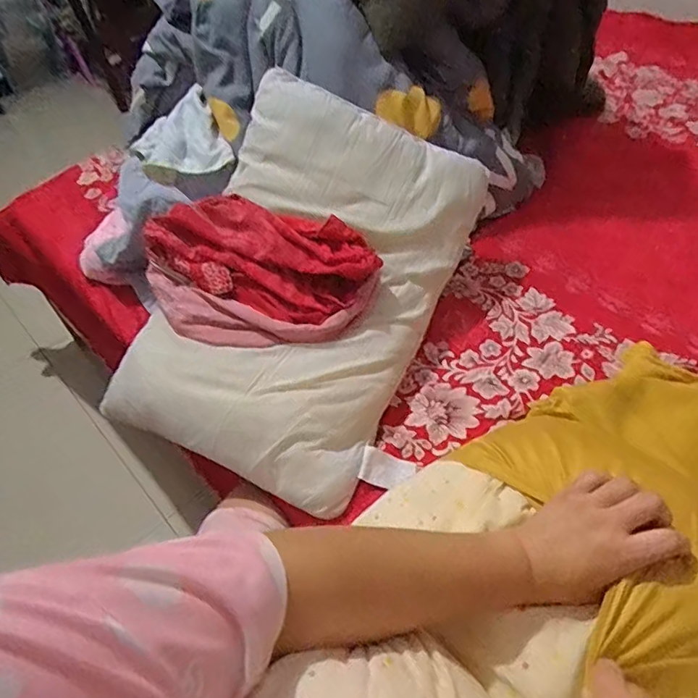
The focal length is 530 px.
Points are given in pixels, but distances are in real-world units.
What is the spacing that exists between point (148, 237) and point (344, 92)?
16.38 inches

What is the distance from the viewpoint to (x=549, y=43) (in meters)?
0.988

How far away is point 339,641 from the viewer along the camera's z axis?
1.196 ft

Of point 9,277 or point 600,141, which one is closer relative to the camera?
point 600,141

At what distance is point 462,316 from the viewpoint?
0.920m

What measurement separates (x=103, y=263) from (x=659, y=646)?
997mm

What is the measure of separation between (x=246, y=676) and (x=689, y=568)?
1.136ft

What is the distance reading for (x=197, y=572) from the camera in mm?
313

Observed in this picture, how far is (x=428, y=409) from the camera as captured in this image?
31.68 inches

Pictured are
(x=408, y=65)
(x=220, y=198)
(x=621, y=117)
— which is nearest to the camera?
(x=220, y=198)

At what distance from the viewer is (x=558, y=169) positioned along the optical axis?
3.817 ft

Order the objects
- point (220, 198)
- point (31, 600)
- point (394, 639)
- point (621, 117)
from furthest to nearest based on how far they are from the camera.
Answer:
point (621, 117) → point (220, 198) → point (394, 639) → point (31, 600)

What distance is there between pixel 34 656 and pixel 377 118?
818 millimetres

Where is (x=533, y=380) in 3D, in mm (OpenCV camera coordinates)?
(288, 49, 825)

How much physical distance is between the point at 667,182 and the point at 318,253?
0.807 meters

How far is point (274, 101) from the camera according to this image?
85.2 centimetres

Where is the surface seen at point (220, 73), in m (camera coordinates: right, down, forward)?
(-0.225, -0.483, 0.926)

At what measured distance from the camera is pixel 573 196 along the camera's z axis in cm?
110.5

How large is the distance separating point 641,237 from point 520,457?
0.677m

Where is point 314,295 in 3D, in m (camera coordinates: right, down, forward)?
(-0.050, -0.079, 0.776)

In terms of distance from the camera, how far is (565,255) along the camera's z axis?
3.265ft

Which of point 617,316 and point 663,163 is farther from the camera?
point 663,163
